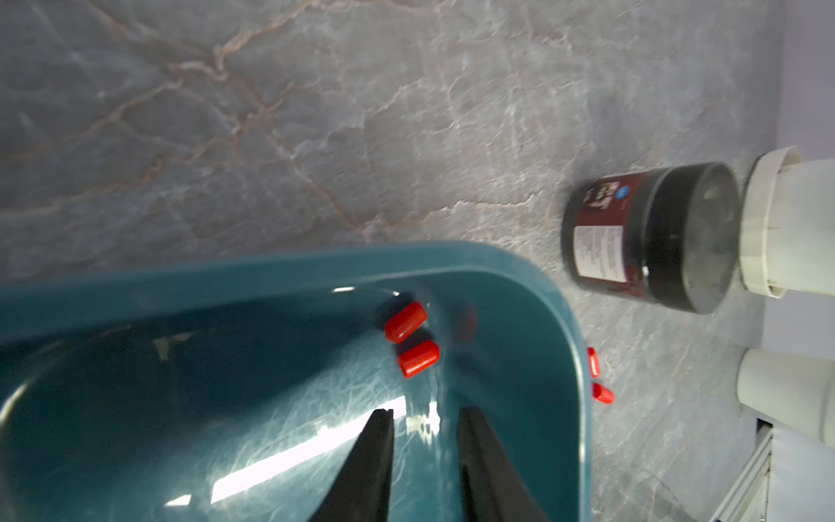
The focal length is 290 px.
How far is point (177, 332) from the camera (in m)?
0.090
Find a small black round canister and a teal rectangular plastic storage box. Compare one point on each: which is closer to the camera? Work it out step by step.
Small black round canister: at (650, 225), depth: about 13.6 cm
Teal rectangular plastic storage box: at (192, 385), depth: about 9.4 cm
Depths: 9.4 < 13.6
Answer: teal rectangular plastic storage box
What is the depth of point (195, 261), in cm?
9.2
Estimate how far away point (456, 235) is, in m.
0.140
